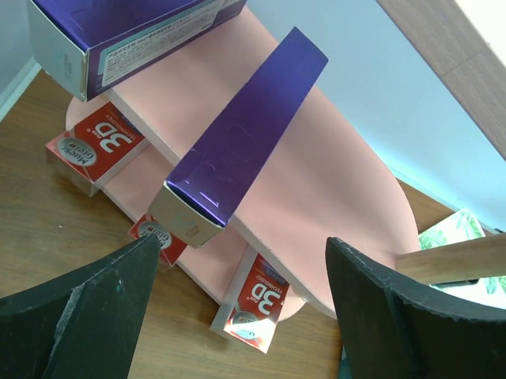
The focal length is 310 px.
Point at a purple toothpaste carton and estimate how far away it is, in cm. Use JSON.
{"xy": [198, 200], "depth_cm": 15.8}
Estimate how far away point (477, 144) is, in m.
0.60
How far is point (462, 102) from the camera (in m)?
0.10
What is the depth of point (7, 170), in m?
0.32
